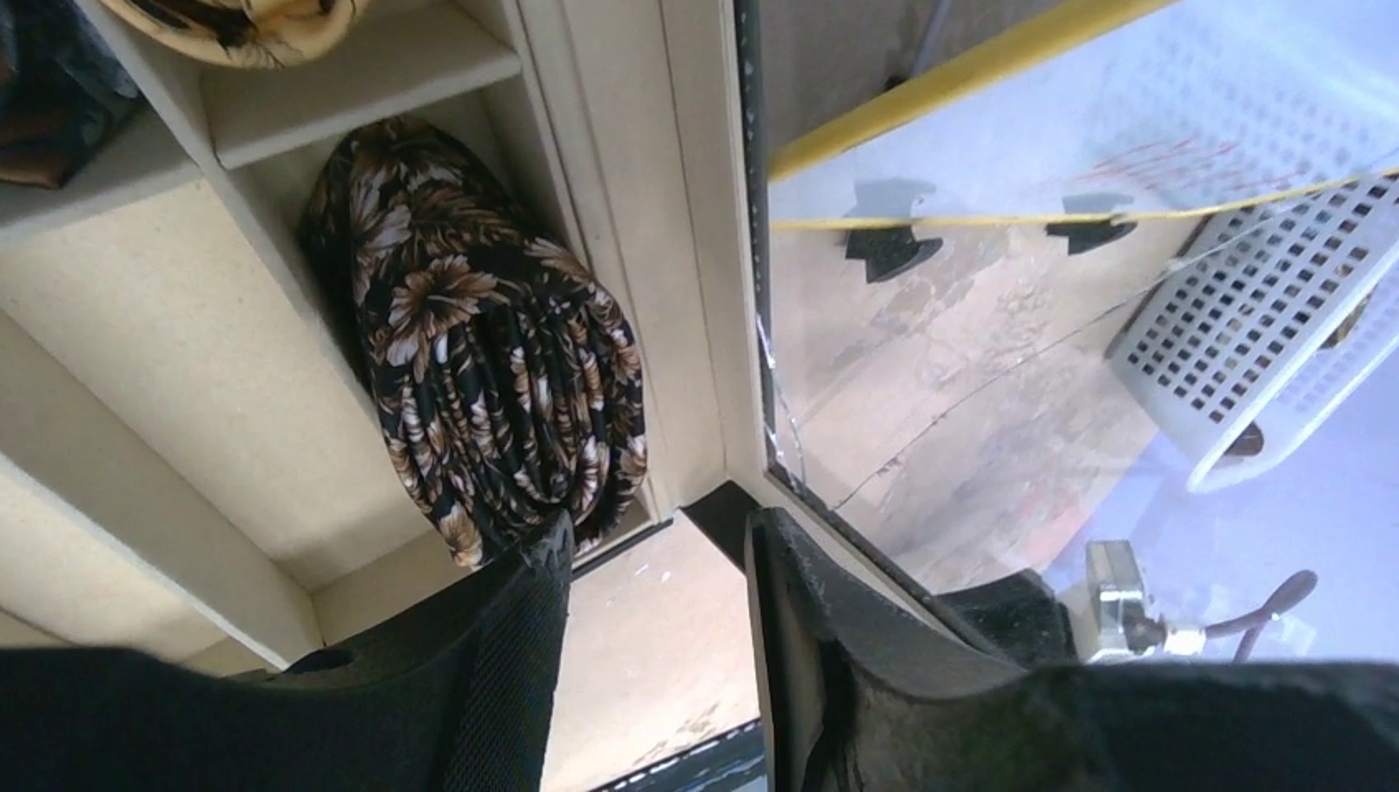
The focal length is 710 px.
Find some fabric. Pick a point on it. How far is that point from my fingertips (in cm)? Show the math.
Where the fingertips would meet: at (672, 523), depth: about 14.8 cm
Fabric: at (536, 362), depth: about 17.7 cm
Forward = object depth - fingertip depth = 17.7 - 14.8 = 2.9 cm
Right of the fingertips: about -3.5 cm
Down from the fingertips: about -3.5 cm
Straight-line distance = sqrt(forward^2 + right^2 + down^2) = sqrt(2.9^2 + (-3.5)^2 + (-3.5)^2) = 5.7 cm
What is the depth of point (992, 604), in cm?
45.6
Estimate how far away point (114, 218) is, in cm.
15.2
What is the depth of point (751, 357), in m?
0.200
